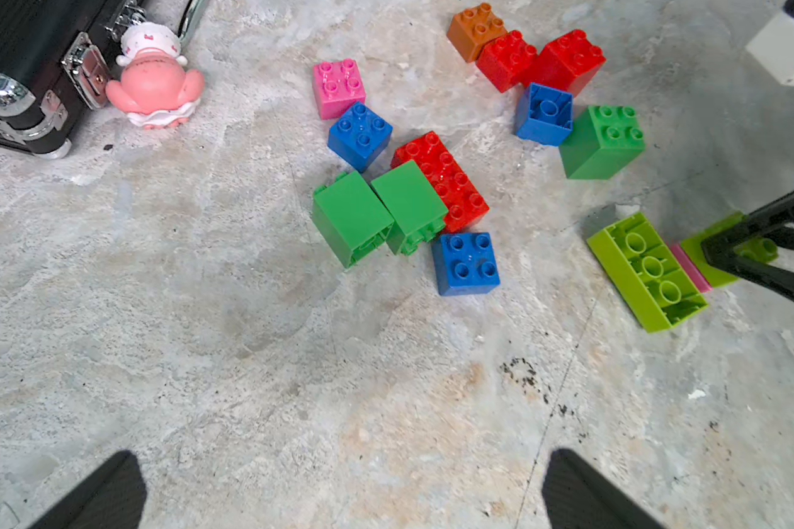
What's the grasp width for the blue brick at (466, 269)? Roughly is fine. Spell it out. three centimetres
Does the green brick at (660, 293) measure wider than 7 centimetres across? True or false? false
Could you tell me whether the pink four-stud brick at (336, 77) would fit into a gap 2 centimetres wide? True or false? false
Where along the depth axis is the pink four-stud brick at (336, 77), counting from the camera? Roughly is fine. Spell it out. thirty centimetres
